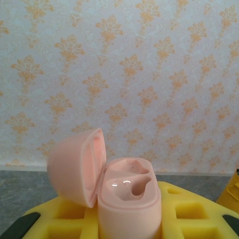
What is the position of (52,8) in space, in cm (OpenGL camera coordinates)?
(-12.7, 21.0, -37.5)

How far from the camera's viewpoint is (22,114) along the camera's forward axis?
44.2 centimetres

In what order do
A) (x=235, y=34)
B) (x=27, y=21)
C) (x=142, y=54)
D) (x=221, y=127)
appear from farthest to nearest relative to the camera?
1. (x=221, y=127)
2. (x=235, y=34)
3. (x=142, y=54)
4. (x=27, y=21)

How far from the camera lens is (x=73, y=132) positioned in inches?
19.43

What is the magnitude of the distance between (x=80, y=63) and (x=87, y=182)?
1.320 ft

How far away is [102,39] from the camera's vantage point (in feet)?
1.386

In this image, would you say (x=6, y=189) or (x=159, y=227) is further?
(x=6, y=189)

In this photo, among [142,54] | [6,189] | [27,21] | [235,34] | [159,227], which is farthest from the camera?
[235,34]

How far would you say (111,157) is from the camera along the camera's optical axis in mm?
562

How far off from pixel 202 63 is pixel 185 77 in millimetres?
59

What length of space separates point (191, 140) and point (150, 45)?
337mm

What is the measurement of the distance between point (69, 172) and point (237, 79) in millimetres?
653

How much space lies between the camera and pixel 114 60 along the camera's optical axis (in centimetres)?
44.9

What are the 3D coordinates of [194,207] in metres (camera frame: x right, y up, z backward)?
(0.026, -0.031, -0.067)

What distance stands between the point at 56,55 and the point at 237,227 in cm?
42.5

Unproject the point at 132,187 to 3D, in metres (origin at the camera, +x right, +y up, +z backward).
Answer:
(0.005, -0.025, -0.071)

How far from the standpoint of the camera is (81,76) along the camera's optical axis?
44.3cm

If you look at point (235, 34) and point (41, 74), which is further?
point (235, 34)

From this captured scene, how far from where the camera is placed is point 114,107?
19.62 inches

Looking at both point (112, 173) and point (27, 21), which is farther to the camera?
point (27, 21)

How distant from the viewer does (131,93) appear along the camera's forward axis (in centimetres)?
49.7

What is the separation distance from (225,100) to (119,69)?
1.194ft

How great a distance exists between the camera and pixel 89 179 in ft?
0.211
